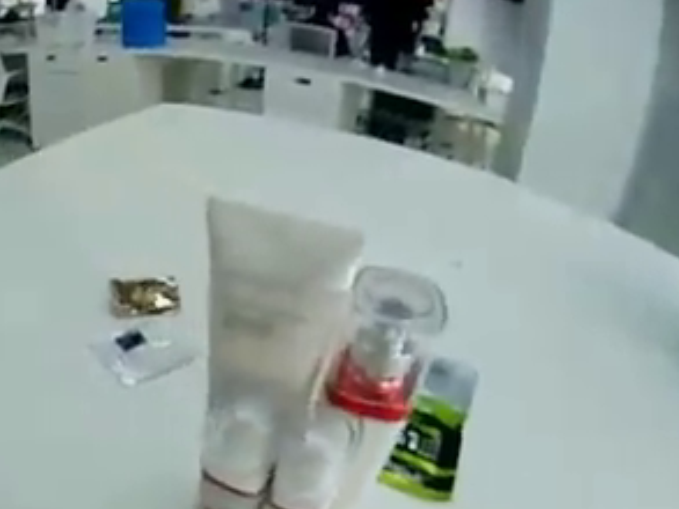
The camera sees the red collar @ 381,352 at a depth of 18.6 cm.
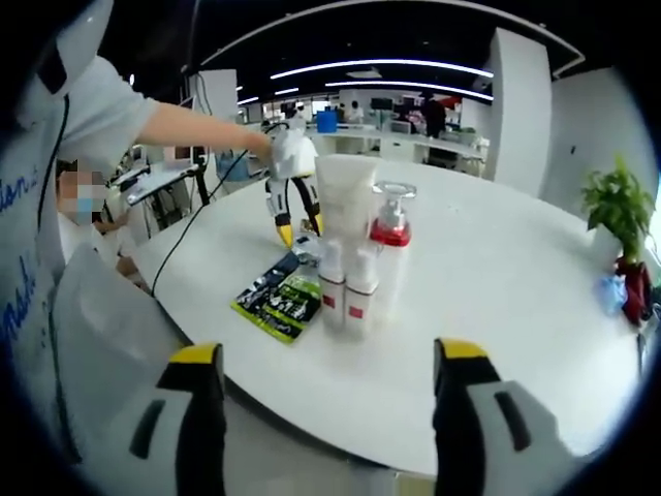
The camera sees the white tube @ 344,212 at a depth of 19.8 cm.
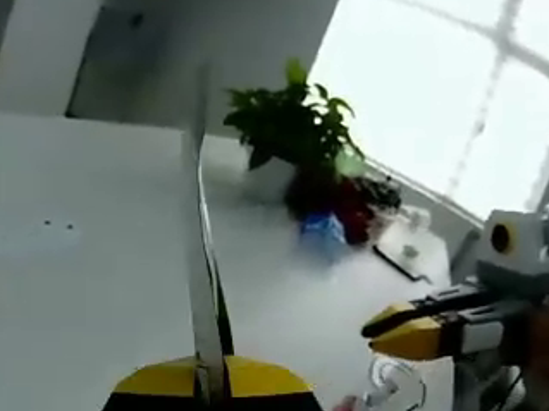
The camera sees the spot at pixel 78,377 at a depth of 25.5 cm.
